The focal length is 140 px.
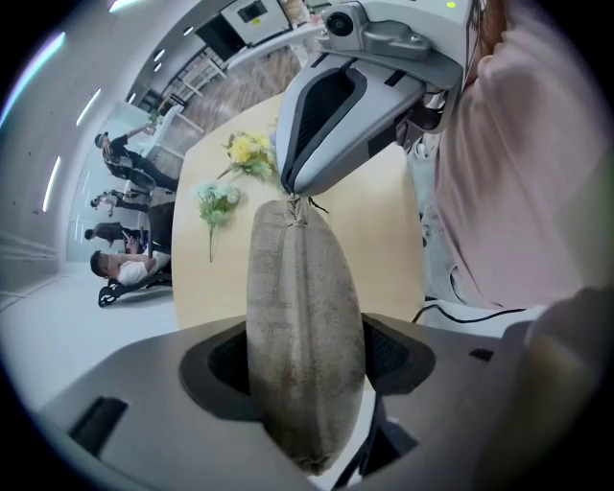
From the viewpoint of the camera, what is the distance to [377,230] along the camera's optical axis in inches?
11.75

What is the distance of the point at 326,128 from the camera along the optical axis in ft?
0.230

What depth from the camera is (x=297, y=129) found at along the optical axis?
8.0cm

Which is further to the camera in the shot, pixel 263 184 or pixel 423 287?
pixel 263 184

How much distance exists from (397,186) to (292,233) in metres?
0.309

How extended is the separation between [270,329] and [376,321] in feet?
0.249

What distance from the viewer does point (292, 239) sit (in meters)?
0.095

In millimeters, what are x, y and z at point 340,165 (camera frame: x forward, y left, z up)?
(76, -17, 44)

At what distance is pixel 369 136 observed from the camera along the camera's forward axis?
6.3 centimetres

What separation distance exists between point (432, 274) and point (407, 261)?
0.059m

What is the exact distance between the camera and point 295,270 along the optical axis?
0.085m

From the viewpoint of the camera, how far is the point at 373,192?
12.02 inches

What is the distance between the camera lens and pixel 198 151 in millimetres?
563

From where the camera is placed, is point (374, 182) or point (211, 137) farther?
point (211, 137)

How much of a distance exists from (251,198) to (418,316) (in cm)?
53.4

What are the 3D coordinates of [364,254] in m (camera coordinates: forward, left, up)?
(0.304, -0.118, -0.027)

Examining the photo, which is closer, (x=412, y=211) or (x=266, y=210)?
(x=266, y=210)
